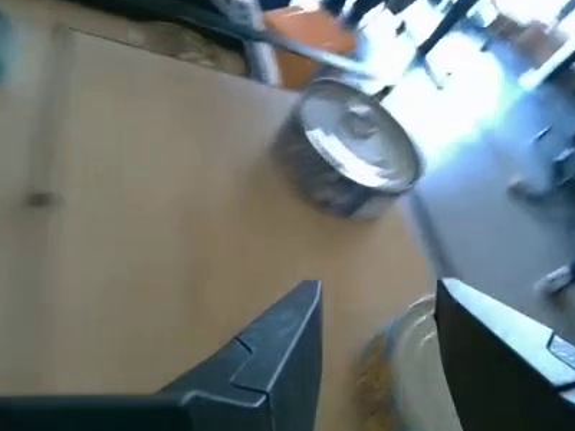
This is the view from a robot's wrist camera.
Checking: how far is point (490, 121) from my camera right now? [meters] ~3.04 metres
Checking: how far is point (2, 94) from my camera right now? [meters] ~0.39 metres
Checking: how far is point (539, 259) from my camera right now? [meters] ~2.34 metres
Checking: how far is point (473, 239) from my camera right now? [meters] ~2.17 metres
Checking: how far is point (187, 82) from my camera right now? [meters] ~0.27 metres
